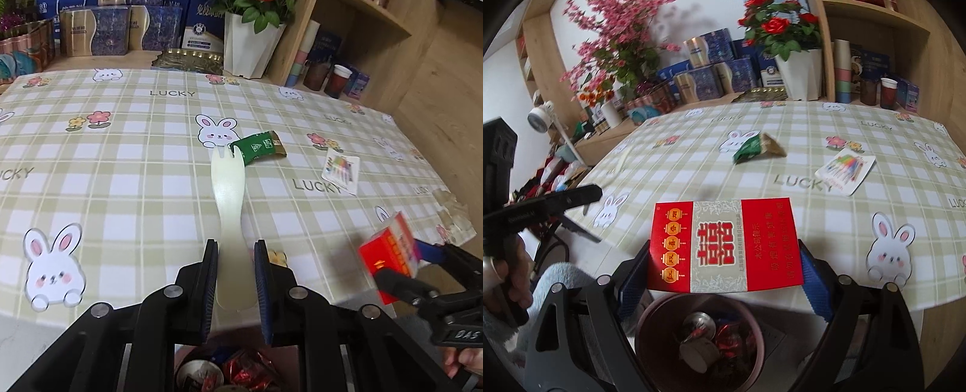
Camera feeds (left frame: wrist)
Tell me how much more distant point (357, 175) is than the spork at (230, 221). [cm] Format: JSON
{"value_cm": 27.9}
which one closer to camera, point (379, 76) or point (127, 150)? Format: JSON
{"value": "point (127, 150)"}
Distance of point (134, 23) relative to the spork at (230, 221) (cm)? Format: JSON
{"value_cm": 78.4}
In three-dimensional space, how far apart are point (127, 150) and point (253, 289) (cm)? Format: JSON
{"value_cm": 27.4}
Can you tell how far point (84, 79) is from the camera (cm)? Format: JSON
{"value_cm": 41.2}
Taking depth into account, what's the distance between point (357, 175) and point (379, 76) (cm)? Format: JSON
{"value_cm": 60.8}
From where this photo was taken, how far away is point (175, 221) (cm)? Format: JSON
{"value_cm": 26.1}
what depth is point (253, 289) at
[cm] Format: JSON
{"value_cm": 12.5}
